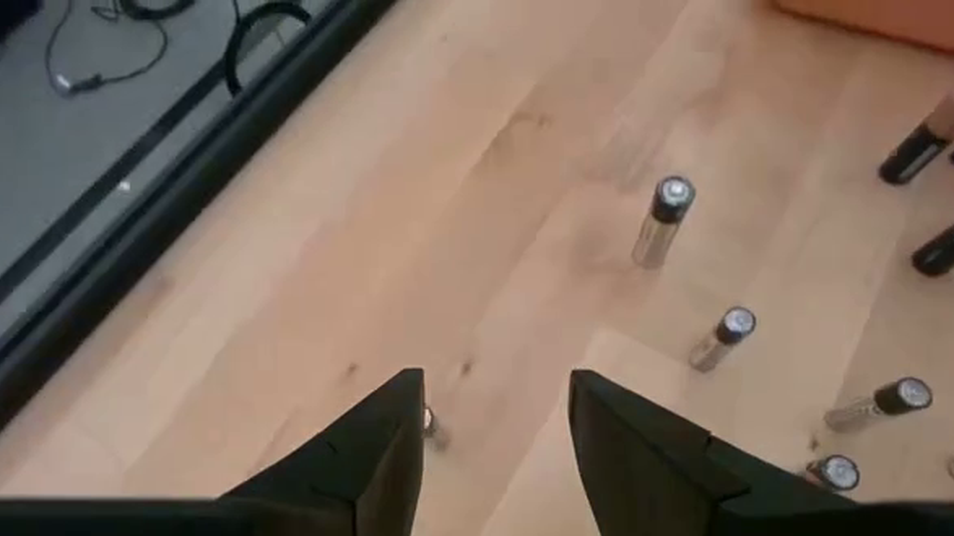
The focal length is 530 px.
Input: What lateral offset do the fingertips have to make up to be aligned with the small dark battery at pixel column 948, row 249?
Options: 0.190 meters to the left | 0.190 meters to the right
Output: 0.190 meters to the right
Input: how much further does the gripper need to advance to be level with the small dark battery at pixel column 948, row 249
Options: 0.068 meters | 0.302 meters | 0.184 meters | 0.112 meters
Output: 0.112 meters
